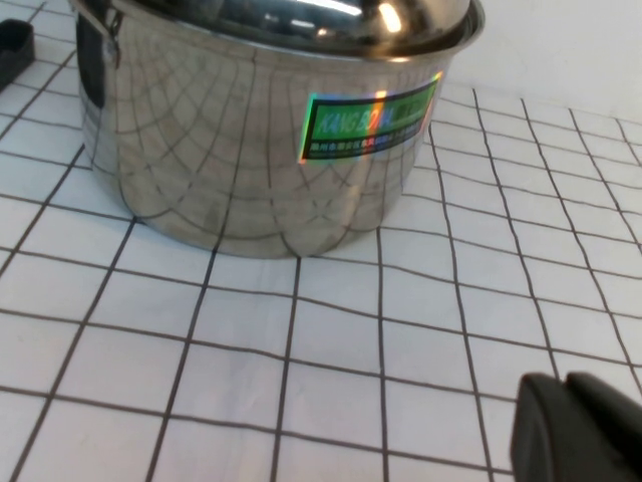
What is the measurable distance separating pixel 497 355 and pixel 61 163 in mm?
286

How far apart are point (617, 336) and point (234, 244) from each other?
0.764 ft

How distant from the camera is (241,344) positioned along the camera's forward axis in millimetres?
300

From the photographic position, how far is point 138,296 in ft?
1.021

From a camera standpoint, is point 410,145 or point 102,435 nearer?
point 102,435

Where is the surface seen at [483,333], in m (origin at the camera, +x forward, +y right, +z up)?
(0.340, 0.094, -0.043)

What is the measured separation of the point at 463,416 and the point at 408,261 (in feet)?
0.364

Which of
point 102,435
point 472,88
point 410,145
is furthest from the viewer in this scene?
point 472,88

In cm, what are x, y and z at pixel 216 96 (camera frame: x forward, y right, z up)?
(28.0, -4.6, 7.4)

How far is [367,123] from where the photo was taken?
30.3cm

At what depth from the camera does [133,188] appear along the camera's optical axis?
0.340 metres

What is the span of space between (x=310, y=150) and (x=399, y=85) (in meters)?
0.053

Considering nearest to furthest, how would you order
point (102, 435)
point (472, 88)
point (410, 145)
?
1. point (102, 435)
2. point (410, 145)
3. point (472, 88)

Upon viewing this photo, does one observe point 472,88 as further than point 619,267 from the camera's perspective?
Yes

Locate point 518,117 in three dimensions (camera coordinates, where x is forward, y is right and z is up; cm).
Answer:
(56.3, 18.8, 12.9)

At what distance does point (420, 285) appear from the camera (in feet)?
1.184

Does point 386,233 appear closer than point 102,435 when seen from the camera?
No

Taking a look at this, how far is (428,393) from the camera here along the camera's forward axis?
301 mm

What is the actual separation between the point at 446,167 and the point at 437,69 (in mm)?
170

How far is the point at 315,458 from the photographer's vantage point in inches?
10.31

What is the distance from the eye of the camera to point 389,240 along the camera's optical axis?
38.7 cm

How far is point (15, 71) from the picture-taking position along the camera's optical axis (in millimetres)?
426

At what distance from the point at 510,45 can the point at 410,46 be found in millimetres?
326
